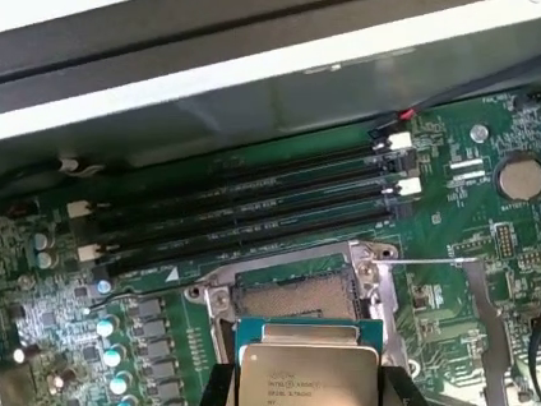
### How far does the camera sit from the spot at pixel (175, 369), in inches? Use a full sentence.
In camera coordinates, the spot at pixel (175, 369) has a depth of 9.5in.

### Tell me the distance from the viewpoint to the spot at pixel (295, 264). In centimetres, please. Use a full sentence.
The spot at pixel (295, 264) is at a depth of 24.1cm.

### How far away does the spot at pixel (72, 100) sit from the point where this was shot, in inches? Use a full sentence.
In camera coordinates, the spot at pixel (72, 100) has a depth of 3.6in.

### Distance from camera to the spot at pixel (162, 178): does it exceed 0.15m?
Yes

